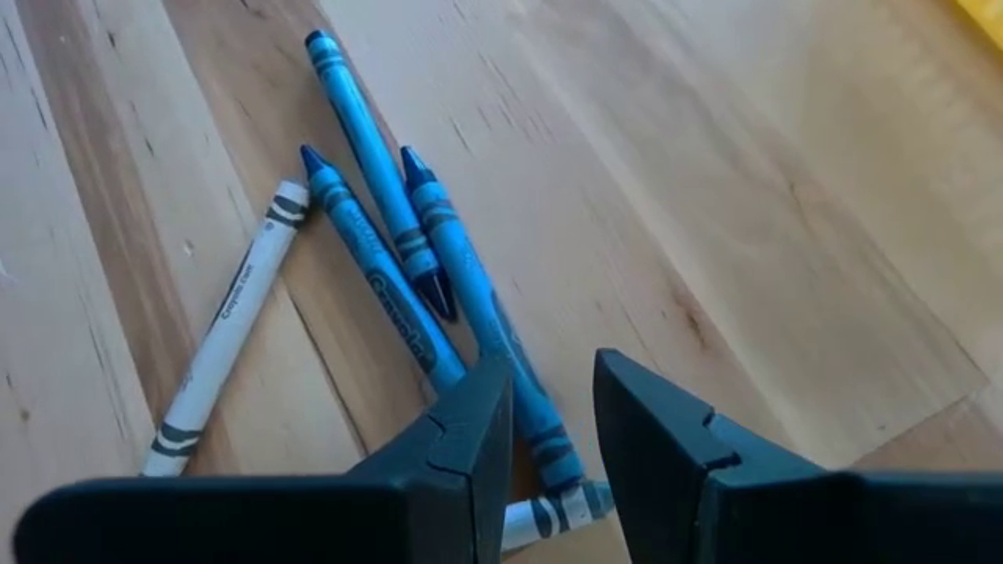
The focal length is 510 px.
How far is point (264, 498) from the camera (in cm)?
3.4
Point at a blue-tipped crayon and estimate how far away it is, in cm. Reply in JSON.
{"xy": [430, 345], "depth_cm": 11.9}
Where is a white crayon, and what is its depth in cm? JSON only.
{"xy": [541, 517], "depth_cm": 10.8}
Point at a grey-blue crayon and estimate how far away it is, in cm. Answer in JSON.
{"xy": [538, 420], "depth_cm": 11.2}
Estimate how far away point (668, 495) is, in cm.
6.8
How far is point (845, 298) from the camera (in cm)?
11.8
